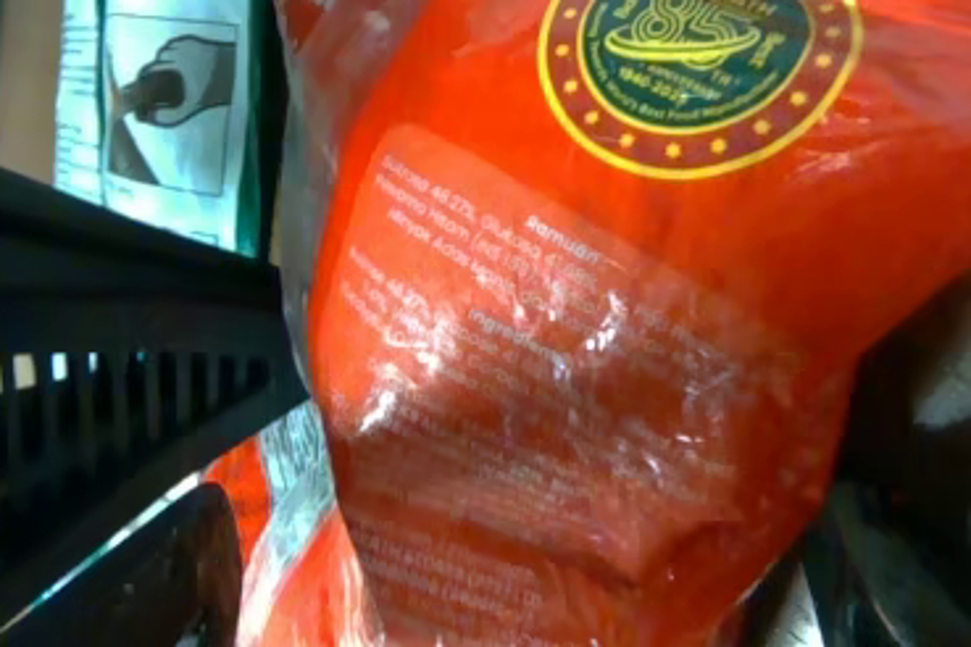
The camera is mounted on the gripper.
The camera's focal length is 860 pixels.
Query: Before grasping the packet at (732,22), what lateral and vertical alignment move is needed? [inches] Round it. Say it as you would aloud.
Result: right: one inch, up: two inches
